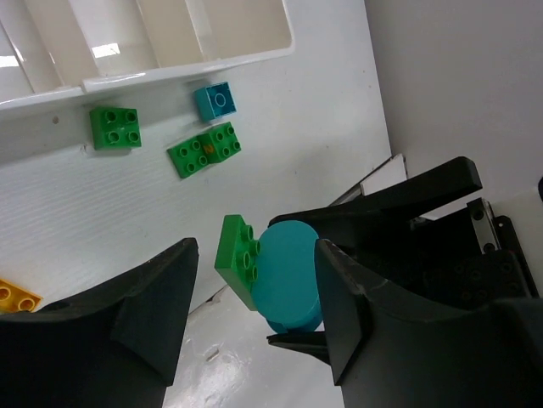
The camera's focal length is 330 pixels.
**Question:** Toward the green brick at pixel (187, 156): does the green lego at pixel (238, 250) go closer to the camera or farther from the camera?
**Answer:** farther

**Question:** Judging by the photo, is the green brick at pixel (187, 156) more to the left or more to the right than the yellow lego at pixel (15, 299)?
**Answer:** right

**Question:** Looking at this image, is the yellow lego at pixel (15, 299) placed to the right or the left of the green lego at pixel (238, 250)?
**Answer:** left

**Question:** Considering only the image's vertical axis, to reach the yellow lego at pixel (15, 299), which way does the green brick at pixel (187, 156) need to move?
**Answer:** down

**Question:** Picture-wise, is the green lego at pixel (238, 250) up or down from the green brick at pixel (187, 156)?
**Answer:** down

